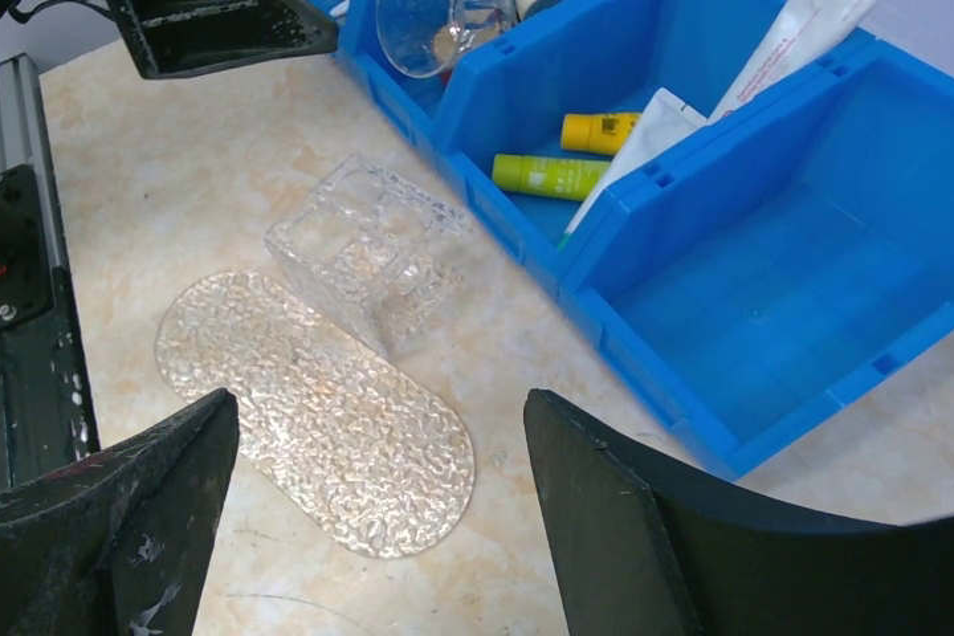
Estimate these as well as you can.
Question: Give the distance from the end effector fingertips to the white toothpaste tube at (814, 39).
Answer: 0.392 m

